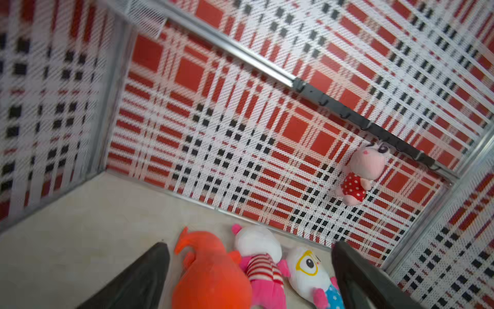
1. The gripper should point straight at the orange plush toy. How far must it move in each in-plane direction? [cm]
5.3 cm left; 19.0 cm down.
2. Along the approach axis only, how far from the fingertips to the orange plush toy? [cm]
~8.4 cm.
